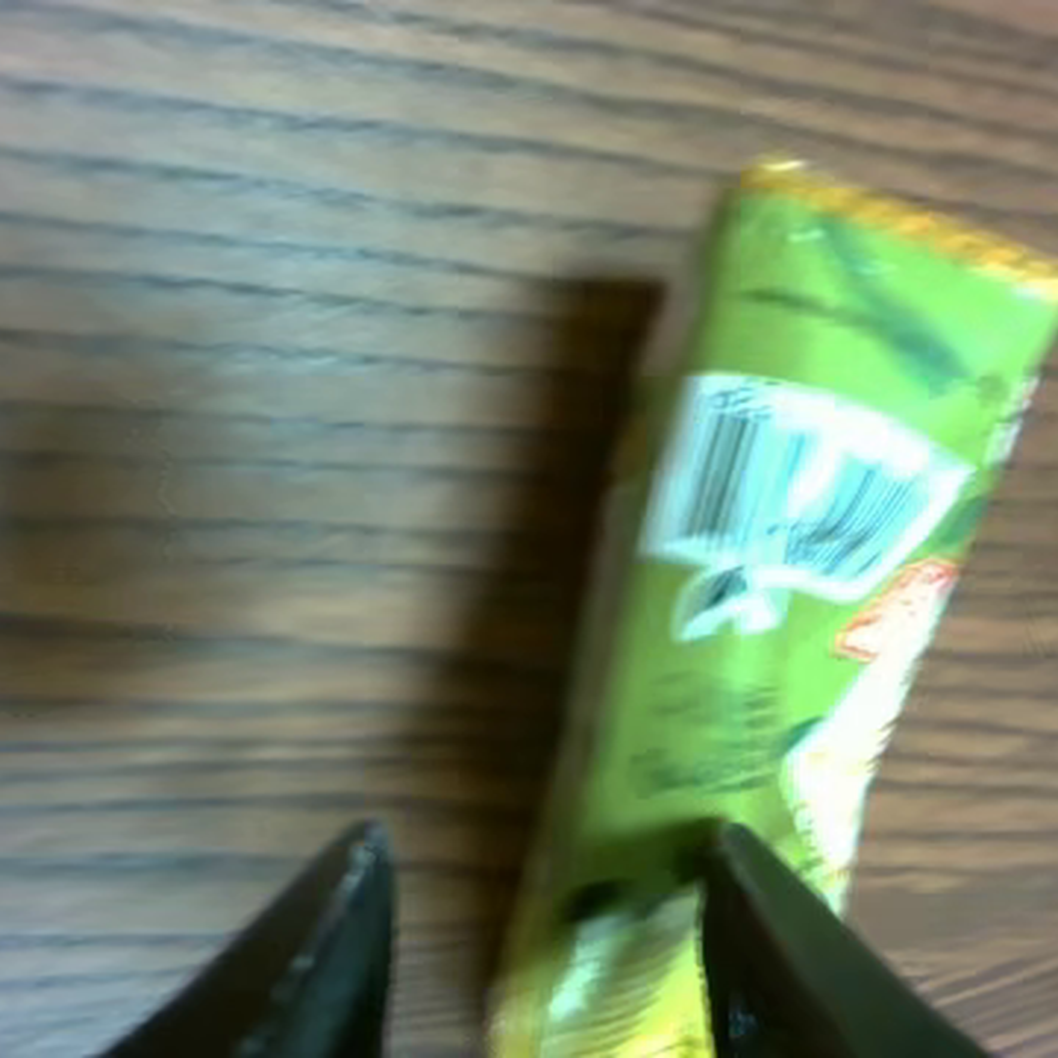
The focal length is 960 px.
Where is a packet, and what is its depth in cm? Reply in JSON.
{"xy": [841, 365], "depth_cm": 10.1}
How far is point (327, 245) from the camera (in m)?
0.129
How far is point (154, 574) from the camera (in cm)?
12.3
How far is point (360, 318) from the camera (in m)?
0.132
